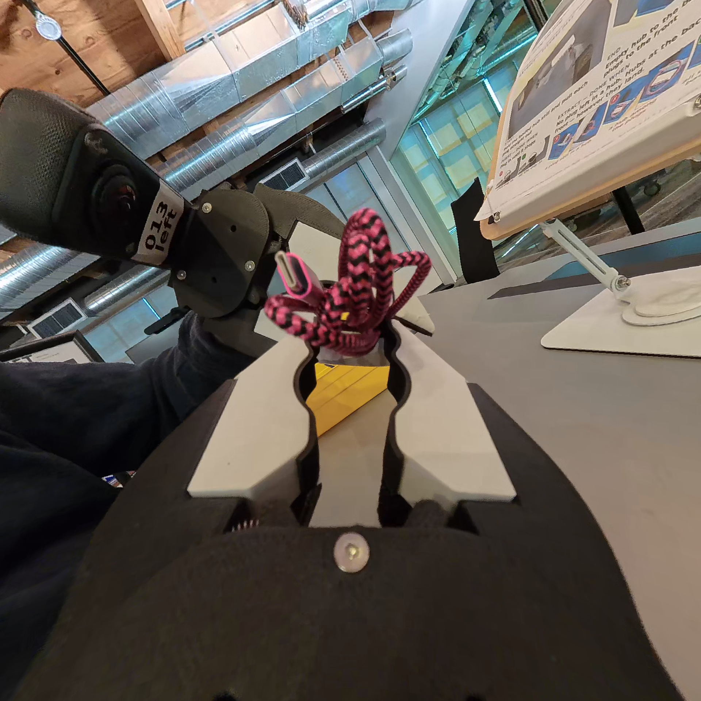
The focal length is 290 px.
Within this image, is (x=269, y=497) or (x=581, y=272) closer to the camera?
(x=269, y=497)

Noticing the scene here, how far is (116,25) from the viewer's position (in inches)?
86.05

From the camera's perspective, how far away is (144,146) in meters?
2.44

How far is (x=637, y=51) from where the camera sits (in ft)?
0.79

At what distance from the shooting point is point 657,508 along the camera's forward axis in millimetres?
170

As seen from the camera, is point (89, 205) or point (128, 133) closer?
point (89, 205)

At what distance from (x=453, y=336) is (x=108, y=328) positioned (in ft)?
19.18

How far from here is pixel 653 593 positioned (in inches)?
5.59

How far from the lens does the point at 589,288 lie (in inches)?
18.14

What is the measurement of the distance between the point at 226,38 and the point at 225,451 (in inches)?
137.21

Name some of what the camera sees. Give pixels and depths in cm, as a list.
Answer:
- grey table (569,379): 30.8 cm
- yellow bin (345,390): 58.7 cm
- instruction sheet (606,87): 26.4 cm

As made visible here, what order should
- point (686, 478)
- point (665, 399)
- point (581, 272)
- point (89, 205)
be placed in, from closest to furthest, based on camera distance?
point (89, 205) < point (686, 478) < point (665, 399) < point (581, 272)

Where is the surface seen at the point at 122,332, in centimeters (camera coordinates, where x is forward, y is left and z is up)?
(480.7, 372.7, 30.1)

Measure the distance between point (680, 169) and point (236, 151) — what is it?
4.66 m

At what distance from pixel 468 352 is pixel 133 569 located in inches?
21.04

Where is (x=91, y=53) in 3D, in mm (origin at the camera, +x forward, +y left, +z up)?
(2246, 1976, 2266)

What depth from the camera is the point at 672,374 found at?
240mm

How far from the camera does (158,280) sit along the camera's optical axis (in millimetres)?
4691
